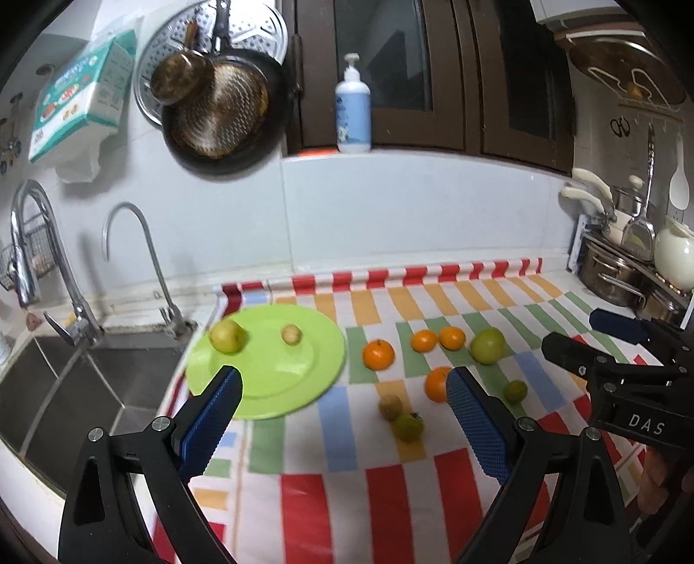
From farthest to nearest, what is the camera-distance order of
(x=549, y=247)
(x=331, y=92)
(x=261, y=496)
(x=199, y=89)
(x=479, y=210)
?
(x=549, y=247) > (x=479, y=210) > (x=331, y=92) > (x=199, y=89) > (x=261, y=496)

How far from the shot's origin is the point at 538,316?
0.394 meters

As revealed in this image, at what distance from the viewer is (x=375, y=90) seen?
15.92 inches

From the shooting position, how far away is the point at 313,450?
232 millimetres

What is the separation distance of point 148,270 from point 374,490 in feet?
1.834

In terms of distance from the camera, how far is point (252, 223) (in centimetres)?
43.9

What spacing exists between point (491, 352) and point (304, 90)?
52.7cm

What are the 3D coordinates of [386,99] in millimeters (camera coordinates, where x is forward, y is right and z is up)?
(414, 83, 381)

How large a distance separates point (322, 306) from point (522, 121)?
2.076 ft

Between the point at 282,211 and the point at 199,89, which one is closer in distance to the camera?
the point at 199,89

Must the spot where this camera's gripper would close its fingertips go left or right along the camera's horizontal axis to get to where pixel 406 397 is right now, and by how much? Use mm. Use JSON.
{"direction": "right", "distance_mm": 73}

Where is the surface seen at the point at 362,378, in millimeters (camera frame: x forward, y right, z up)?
(317, 23, -102)

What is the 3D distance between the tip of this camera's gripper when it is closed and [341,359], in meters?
0.195

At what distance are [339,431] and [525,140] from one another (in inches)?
27.80

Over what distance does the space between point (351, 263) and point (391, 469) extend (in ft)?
1.203

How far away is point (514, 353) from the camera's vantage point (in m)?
0.326

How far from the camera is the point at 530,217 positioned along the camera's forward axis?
484 millimetres

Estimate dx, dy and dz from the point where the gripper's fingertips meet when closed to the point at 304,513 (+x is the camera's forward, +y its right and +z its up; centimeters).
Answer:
(4.2, -3.4, -15.6)

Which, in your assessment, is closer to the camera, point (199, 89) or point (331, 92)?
point (199, 89)

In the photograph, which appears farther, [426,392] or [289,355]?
[289,355]

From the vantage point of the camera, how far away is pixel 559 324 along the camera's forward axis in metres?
0.366

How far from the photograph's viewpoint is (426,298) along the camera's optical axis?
1.530 feet

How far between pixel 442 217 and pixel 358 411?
38.1 centimetres

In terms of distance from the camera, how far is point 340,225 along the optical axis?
46.1 centimetres

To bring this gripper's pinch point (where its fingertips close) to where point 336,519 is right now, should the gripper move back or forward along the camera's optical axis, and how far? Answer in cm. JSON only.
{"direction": "forward", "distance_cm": 3.7}

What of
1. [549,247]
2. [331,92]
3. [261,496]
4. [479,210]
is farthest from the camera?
[549,247]

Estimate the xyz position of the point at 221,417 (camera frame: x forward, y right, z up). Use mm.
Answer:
(84, -46, -46)
